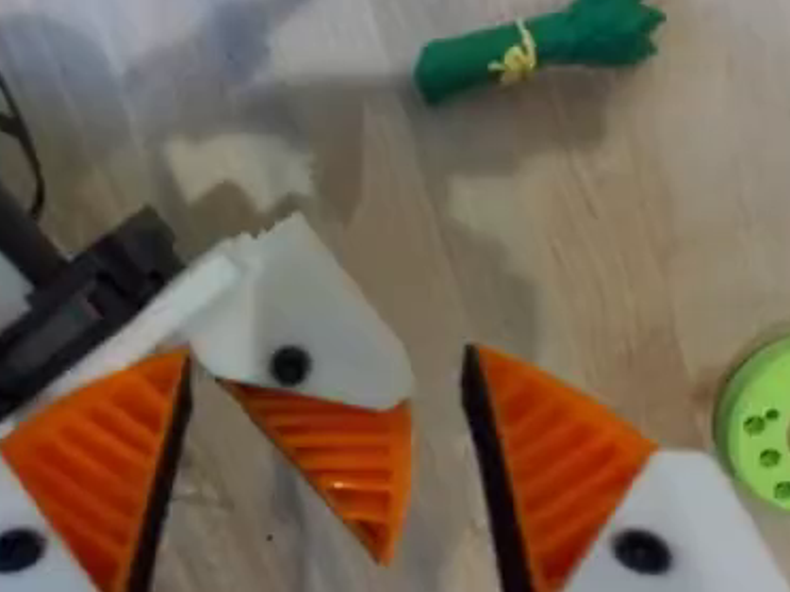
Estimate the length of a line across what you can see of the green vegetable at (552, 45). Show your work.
True size: about 9.9 cm
Edges: (418, 91), (658, 10)
Size in pixels = sqrt((658 - 418)^2 + (91 - 10)^2) = 253 px
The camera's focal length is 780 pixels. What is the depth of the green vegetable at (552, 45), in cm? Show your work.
Depth = focal length * true size / size in pixels = 780 * 9.9 / 253 = 30.5 cm
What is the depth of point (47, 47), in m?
0.346
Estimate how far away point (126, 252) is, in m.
0.198
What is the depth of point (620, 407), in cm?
38.4
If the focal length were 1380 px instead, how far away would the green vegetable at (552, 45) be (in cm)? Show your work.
Depth = focal length * true size / size in pixels = 1380 * 9.9 / 253 = 54.0 cm
